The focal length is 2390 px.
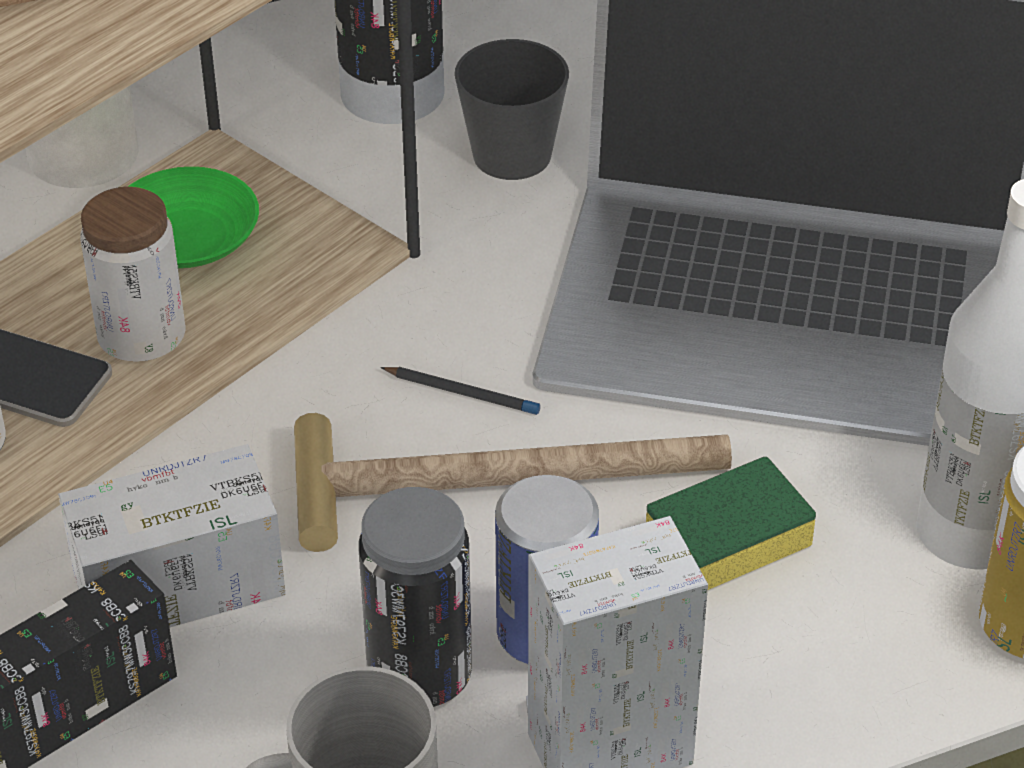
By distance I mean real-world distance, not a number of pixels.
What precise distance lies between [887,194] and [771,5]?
0.595ft

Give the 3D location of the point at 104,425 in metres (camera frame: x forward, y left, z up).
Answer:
(1.730, 0.295, -0.030)

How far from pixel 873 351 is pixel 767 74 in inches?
9.09

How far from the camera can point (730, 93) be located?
1845 mm

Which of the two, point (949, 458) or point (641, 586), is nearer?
point (641, 586)

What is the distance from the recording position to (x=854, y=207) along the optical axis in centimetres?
187.8

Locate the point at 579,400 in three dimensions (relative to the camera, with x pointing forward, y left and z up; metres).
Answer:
(1.758, -0.050, -0.012)

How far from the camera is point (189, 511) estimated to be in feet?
5.14

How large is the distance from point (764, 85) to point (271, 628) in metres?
0.58

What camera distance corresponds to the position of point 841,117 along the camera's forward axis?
1.84 metres

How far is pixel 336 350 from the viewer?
1.80m

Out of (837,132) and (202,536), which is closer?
(202,536)

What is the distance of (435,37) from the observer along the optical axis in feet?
6.43

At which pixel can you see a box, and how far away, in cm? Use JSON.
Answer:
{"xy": [183, 533], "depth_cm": 155.3}

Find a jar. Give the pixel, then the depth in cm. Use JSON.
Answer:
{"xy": [417, 590], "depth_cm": 146.5}

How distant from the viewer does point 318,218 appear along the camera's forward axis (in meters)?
1.90

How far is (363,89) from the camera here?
1977 mm

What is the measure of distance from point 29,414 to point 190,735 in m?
0.32

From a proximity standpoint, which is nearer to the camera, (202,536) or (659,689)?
(659,689)
